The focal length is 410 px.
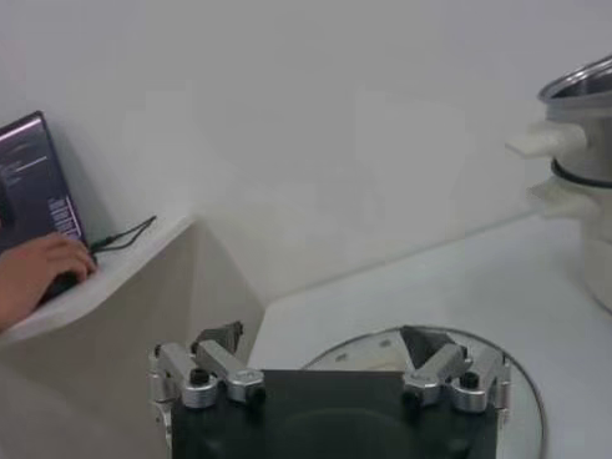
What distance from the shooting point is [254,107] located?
2.109ft

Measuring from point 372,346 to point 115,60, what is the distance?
1.883 ft

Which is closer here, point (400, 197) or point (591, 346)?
point (591, 346)

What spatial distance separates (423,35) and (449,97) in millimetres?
97

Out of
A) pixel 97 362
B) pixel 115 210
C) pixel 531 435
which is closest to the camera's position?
pixel 531 435

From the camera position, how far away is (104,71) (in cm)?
64.8

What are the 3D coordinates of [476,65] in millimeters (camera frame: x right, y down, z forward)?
(249, -239, 594)

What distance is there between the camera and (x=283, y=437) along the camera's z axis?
0.136 meters

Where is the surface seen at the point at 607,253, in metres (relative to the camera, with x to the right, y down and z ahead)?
(0.262, 0.021, 0.352)

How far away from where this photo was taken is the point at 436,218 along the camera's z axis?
670mm

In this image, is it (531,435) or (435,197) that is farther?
(435,197)

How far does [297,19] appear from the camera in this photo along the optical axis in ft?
1.962

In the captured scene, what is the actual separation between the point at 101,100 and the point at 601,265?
71.0 cm

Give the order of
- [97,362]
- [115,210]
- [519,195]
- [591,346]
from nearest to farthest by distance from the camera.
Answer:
[591,346]
[519,195]
[115,210]
[97,362]

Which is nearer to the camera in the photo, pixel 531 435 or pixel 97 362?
pixel 531 435

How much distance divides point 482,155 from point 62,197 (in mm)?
672

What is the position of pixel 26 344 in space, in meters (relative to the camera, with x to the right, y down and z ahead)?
(-0.552, 0.227, 0.803)

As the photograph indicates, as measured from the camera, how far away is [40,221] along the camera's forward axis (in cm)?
67.1

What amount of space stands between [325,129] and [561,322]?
0.411m

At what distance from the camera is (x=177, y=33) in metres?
0.620

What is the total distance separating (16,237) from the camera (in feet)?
2.235

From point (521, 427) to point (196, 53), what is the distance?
24.58 inches

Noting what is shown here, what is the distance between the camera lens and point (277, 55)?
61.6 centimetres
